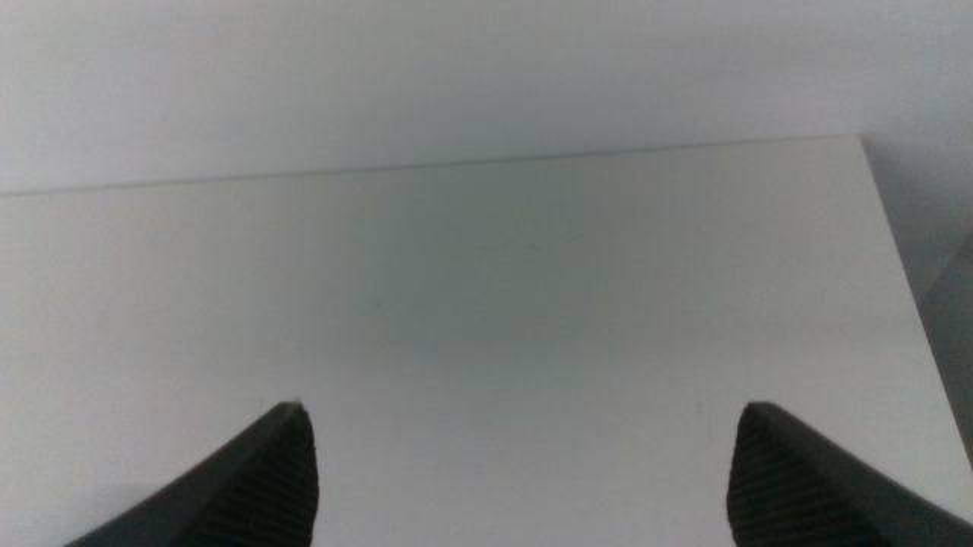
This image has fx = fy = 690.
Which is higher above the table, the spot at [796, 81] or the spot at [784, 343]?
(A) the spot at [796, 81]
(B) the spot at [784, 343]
A
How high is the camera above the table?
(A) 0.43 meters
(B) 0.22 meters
A
